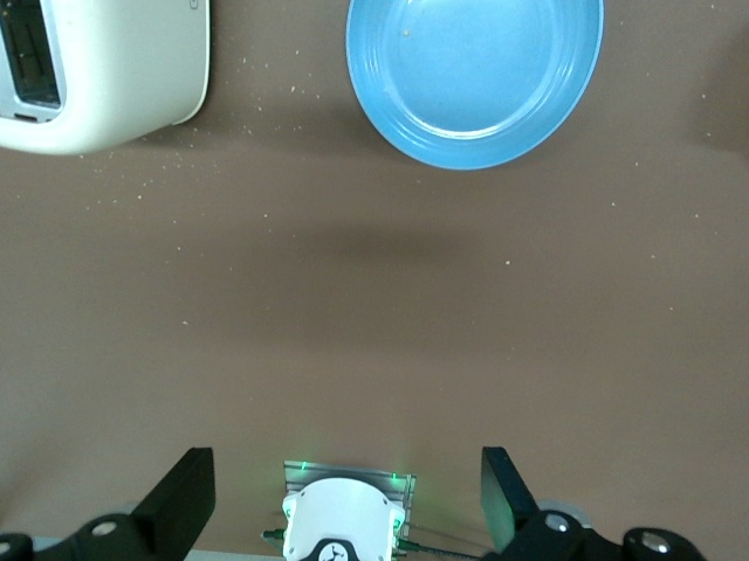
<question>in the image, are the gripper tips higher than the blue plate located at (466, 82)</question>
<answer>No.</answer>
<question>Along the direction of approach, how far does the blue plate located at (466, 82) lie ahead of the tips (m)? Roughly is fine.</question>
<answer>0.24 m.</answer>
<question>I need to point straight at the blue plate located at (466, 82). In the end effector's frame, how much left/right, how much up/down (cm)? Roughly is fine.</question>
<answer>Right 8 cm / up 22 cm.</answer>
